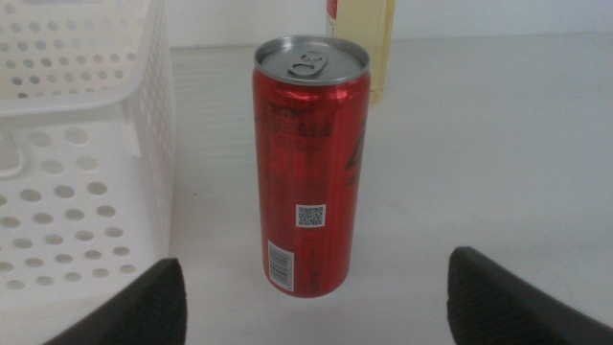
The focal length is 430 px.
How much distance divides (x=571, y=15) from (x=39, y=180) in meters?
0.70

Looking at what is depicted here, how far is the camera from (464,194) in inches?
13.60

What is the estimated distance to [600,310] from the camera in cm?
25.5

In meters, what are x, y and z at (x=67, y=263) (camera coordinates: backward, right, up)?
(-0.231, -0.127, -0.048)

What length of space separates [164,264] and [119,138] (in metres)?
0.10

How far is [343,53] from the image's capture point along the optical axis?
20.3 centimetres

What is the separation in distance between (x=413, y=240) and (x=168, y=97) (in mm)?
219

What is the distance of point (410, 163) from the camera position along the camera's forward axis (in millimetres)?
380

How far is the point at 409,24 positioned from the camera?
23.59 inches

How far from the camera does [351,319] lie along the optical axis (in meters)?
0.25

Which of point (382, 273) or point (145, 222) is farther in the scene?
point (382, 273)

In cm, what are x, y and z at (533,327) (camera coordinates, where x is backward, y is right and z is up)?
(-7.9, 4.1, -2.8)

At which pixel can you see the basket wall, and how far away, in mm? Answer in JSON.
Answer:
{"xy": [86, 144], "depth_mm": 190}

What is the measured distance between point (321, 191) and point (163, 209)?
11.6 cm

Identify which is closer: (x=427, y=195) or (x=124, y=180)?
(x=124, y=180)

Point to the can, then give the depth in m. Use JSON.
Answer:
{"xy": [312, 172], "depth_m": 0.201}

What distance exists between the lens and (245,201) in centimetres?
33.6

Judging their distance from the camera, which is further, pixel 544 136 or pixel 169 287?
pixel 544 136

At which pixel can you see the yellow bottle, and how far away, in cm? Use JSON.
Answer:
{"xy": [364, 34], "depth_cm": 42.1}

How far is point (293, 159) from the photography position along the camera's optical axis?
0.20m
